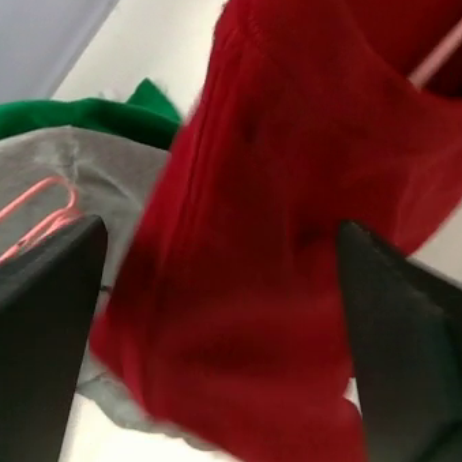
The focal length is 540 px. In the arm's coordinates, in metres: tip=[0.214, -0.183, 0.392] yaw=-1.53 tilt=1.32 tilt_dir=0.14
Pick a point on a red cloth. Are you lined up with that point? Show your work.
Red cloth: at (269, 284)
Going straight down, the gripper lands at: (217, 228)
Error right in the image ≈ 0.012 m
Error up in the image ≈ -0.015 m
Image right, in the arm's axes = (cos(yaw), sin(yaw)) = (cos(-1.53), sin(-1.53)) = (0.041, -0.999)
Image up, in the arm's axes = (-sin(yaw), cos(yaw)) = (0.999, 0.041)
Move = error right · image right + error up · image up = 0.012 · (0.041, -0.999) + (-0.015) · (0.999, 0.041) = (-0.014, -0.013) m
Goal = tip + move = (0.214, -0.183) + (-0.014, -0.013) = (0.200, -0.196) m
Length of the move = √((-0.014)² + (-0.013)²) = 0.019 m
Lined up (within 0.02 m)? 0.019 < 0.02, so yes
